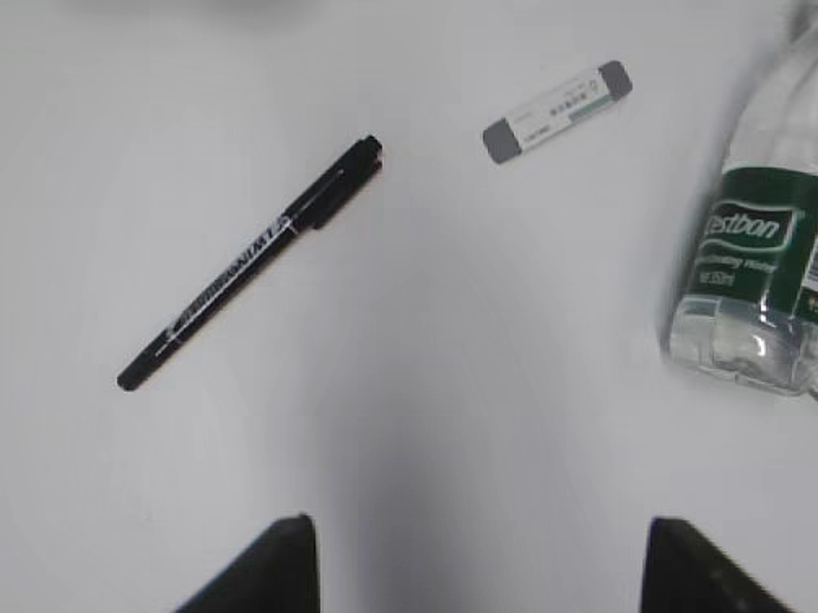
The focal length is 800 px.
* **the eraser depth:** 335mm
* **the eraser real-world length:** 67mm
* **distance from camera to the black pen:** 321mm
